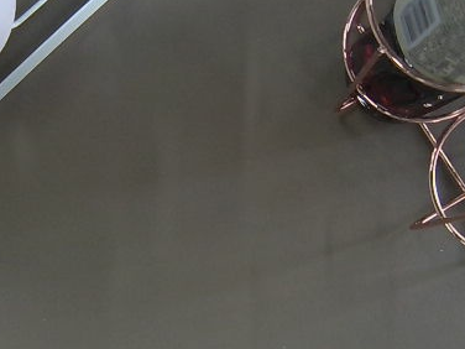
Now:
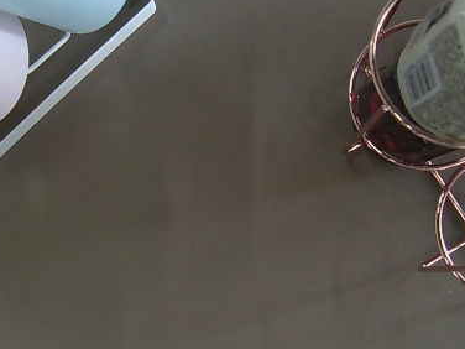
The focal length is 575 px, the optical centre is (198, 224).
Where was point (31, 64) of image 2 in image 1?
[18, 17]
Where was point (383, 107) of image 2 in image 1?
[380, 49]
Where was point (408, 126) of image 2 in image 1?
[405, 70]
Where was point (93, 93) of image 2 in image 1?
[81, 49]
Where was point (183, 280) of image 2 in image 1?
[173, 239]
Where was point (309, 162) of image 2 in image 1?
[301, 120]
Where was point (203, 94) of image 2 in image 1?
[194, 51]
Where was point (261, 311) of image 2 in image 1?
[252, 270]
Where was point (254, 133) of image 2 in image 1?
[245, 90]
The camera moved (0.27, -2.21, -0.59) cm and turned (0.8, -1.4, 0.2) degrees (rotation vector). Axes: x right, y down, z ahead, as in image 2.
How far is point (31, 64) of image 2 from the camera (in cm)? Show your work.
Same point in image 1: (18, 17)
Lens distortion: small
Corrected for the turn = (18, 17) rotated by (-0.8, 1.4, -0.2) degrees = (33, 28)
Parallax in y = 28 - 64 = -36 px
Pixels from centre = 28 - 224 = -196 px
Depth = (focal length * move down - pixels from centre * move ahead) / parallax = (575 * (-2.21) - (-196) * (-0.59)) / (-36) = (-1270.75 - 115.64) / (-36) = -1386.39 / (-36) = 38.5 cm
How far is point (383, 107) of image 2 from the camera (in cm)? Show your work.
Same point in image 1: (380, 49)
Lens distortion: small
Corrected for the turn = (380, 49) rotated by (-0.8, 1.4, -0.2) degrees = (394, 56)
Parallax in y = 56 - 107 = -51 px
Pixels from centre = 56 - 224 = -168 px
Depth = (focal length * move down - pixels from centre * move ahead) / parallax = (575 * (-2.21) - (-168) * (-0.59)) / (-51) = (-1270.75 - 99.12) / (-51) = -1369.87 / (-51) = 26.9 cm
